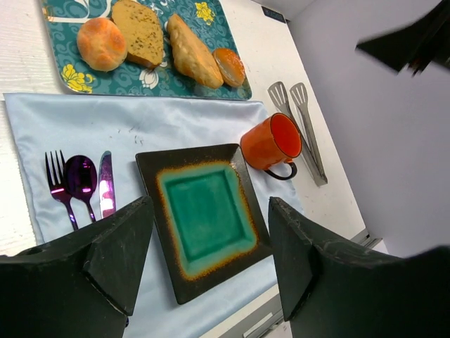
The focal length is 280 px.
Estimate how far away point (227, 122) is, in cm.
53.9
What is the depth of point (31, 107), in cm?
32.6
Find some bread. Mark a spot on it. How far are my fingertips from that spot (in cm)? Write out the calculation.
Where the fingertips would meet: at (209, 202), depth ≈ 14.9 cm
Bread: at (194, 60), depth ≈ 45.4 cm
Forward = object depth - fingertip depth = 45.4 - 14.9 = 30.5 cm
Right of the fingertips ≈ -3.6 cm
Down from the fingertips ≈ -20.0 cm
Straight-line distance = √(forward² + right² + down²) = √(30.5² + (-3.6)² + (-20.0)²) = 36.6 cm
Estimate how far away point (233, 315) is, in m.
0.422
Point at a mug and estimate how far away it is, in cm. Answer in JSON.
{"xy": [272, 144], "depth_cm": 48.4}
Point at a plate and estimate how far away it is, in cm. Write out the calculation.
Position in the image: (211, 228)
Opposite edges: (188, 148), (226, 280)
Span in the image = √((226 - 188)² + (280 - 148)²) = 137 px
True span ≈ 20.7 cm
Distance = focal length · true span / span in the image = 280 · 20.7 / 137 = 42.3 cm
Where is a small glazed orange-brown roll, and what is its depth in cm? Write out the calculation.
Position in the image: (100, 41)
Opposite edges: (83, 58), (119, 30)
Span in the image = √((119 - 83)² + (58 - 30)²) = 46 px
True span ≈ 6.3 cm
Distance = focal length · true span / span in the image = 280 · 6.3 / 46 = 38.3 cm
